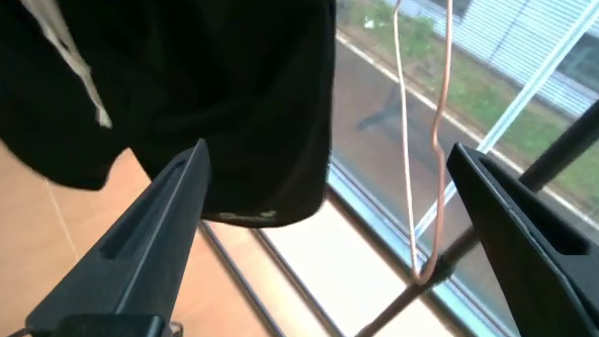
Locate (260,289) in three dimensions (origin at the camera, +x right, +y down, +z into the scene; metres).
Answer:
(-0.135, 0.430, 1.158)

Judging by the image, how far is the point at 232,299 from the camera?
1.127m

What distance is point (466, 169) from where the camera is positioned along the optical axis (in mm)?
141

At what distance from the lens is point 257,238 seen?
1284 millimetres

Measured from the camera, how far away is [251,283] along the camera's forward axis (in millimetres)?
1171

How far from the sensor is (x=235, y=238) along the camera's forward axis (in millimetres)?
1266

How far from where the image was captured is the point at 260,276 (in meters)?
1.182

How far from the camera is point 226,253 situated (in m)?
1.228

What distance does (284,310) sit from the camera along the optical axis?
1.115 meters

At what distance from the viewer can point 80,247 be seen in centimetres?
116.5
